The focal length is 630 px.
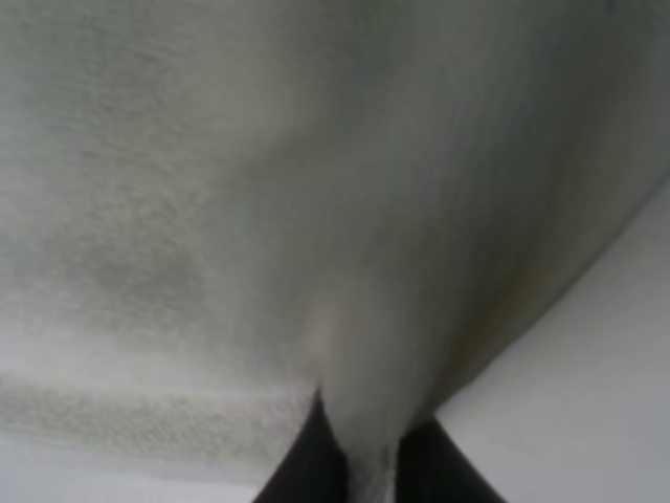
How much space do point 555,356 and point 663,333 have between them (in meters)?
0.02

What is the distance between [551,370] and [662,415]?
0.02m

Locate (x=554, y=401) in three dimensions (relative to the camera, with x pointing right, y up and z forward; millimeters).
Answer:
(40, -28, 115)

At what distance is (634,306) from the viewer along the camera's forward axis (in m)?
0.10

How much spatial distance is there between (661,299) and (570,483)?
0.04m

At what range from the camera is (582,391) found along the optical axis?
113 millimetres

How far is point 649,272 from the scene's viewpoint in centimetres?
10.2

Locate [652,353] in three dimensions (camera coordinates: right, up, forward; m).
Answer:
(0.053, -0.018, 0.107)

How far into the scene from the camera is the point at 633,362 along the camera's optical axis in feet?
0.36

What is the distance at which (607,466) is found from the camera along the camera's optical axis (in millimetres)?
119

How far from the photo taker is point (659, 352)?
106 mm

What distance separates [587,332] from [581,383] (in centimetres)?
1.0

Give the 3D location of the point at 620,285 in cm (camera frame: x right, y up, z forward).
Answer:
(4.6, -0.6, 10.4)

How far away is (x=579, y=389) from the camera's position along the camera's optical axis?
0.371 ft

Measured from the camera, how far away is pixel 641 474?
0.12 m

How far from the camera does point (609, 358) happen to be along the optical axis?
0.359 feet
